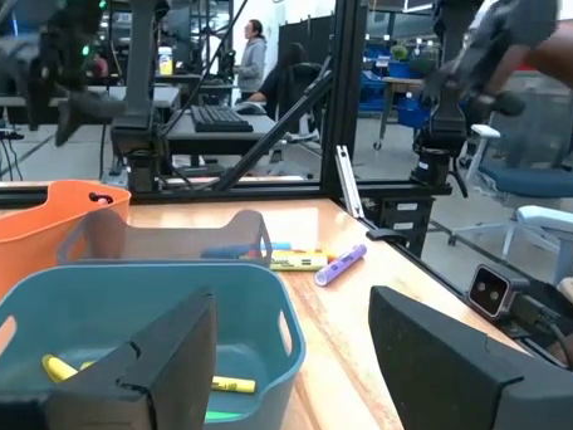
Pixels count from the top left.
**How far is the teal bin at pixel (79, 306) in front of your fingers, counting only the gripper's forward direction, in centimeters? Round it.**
20 centimeters

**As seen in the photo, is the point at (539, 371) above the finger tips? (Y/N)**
N

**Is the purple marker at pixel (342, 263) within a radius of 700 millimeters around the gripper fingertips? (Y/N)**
Y

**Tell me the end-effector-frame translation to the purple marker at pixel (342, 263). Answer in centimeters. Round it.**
10 centimeters to the right / 16 centimeters down / 37 centimeters forward

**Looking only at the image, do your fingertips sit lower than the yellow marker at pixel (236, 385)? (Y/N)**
N

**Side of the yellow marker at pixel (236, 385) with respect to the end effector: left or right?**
left

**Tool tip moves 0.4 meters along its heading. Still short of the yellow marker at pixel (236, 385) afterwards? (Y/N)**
N

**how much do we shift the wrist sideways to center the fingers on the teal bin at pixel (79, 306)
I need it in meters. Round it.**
0.15 meters to the left

